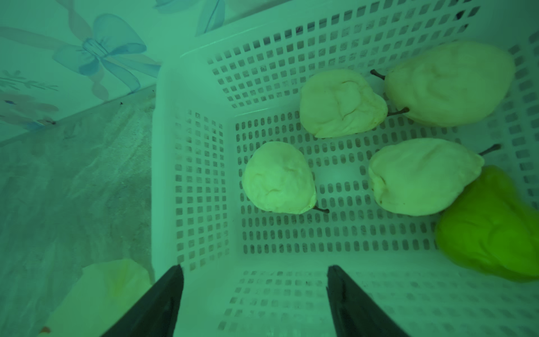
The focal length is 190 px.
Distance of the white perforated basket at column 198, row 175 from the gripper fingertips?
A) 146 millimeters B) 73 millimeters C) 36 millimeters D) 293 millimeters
A)
